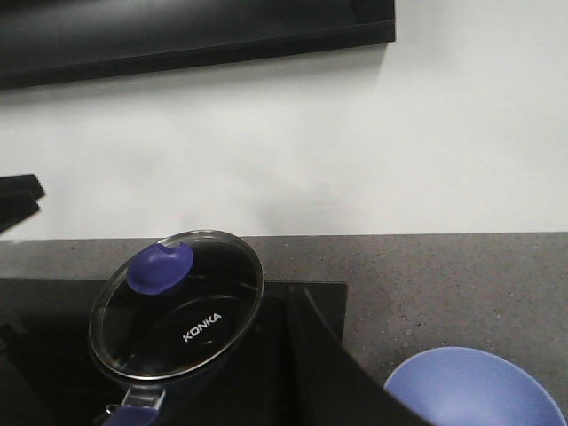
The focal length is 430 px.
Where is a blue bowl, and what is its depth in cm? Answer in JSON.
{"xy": [454, 386], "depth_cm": 42.0}
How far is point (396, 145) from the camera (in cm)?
57.0
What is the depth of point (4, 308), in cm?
68.8
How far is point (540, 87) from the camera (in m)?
0.490
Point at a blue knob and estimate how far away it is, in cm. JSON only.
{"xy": [158, 266], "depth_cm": 40.0}
